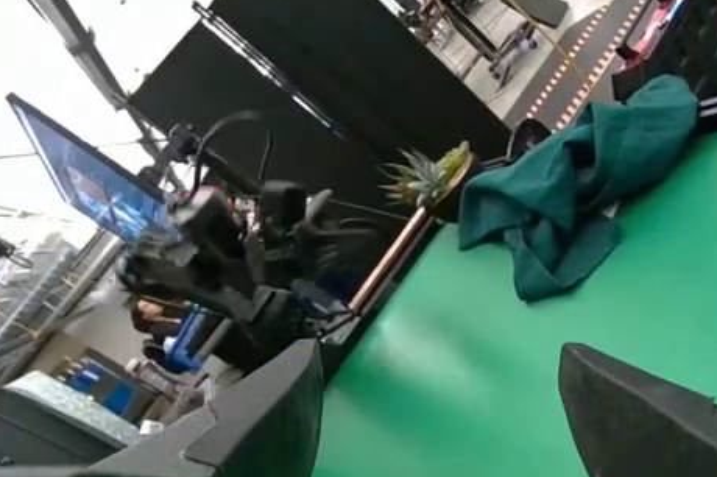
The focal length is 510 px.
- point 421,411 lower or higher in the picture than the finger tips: lower
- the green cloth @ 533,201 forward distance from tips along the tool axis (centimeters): 35.2
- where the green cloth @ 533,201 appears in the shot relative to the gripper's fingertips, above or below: above
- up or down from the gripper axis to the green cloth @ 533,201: down
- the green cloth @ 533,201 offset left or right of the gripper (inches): right: 4.4
